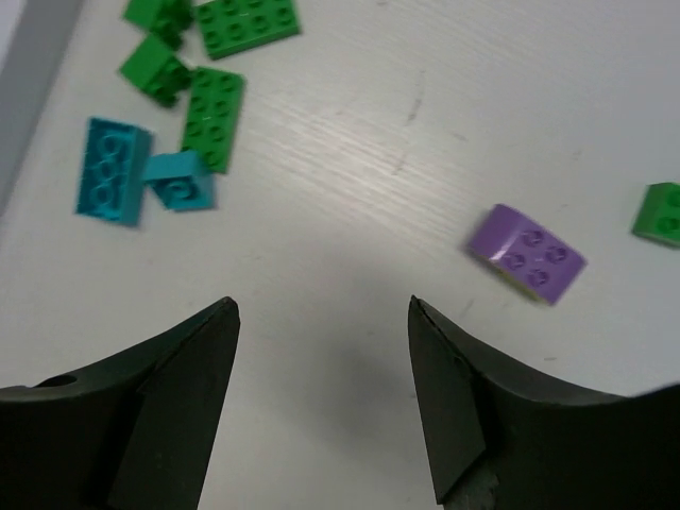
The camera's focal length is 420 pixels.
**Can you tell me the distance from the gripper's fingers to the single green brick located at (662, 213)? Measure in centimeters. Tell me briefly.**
Approximately 22.2 cm.

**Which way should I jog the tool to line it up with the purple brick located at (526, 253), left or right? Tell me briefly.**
Hmm, right.

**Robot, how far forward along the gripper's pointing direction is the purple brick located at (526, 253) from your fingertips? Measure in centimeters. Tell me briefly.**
6.7 cm or so.

